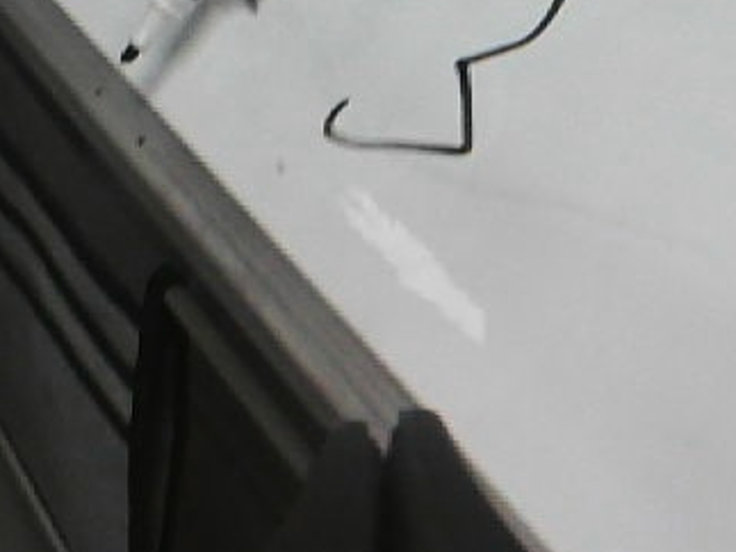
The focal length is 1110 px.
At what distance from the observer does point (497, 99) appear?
315mm

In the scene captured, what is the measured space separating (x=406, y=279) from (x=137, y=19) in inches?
6.37

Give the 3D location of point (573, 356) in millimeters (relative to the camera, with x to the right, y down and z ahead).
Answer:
(52, 20, 285)

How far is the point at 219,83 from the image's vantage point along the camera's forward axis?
0.373 m

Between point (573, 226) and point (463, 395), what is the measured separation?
0.174 feet

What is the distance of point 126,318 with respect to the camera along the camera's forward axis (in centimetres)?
51.2

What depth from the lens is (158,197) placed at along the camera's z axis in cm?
36.4

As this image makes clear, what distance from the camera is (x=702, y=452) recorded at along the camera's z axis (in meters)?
0.264

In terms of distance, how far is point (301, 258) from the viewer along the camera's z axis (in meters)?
0.332

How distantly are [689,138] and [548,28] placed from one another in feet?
0.180

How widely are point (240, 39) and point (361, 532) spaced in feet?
1.001

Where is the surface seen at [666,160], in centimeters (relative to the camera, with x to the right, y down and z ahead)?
(7.7, -3.0, 28.6)

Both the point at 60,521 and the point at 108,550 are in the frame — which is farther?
the point at 60,521

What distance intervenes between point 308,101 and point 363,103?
21 millimetres

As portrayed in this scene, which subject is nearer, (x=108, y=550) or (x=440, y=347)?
(x=440, y=347)

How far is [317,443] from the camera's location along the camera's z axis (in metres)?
0.319

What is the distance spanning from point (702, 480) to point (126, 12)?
26.6 cm

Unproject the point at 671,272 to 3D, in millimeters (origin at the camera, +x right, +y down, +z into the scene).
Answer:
(76, -1, 278)

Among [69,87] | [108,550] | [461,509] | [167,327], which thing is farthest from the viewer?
[108,550]

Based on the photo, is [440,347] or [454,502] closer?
[454,502]

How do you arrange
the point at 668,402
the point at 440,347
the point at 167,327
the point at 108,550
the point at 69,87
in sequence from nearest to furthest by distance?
the point at 668,402 → the point at 440,347 → the point at 69,87 → the point at 167,327 → the point at 108,550

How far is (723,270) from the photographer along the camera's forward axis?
0.272 meters

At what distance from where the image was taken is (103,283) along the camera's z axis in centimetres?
52.1
